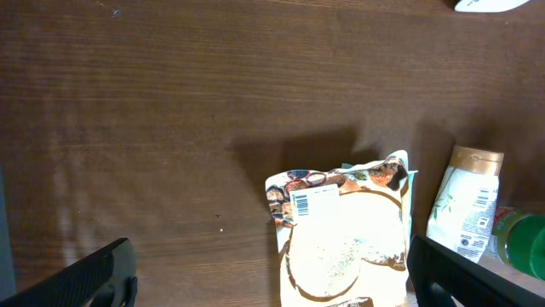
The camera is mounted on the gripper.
Depth of the surface at (99, 223) from the viewer, in centimetres? Tell me briefly.
27.9 cm from the camera.
What is the distance between the camera and the surface at (309, 144), in centimetres? Tell me briefly.
Depth: 31.5 cm.
Would you say the surface at (129, 35) sits under 17 cm away from the camera? Yes or no?
no
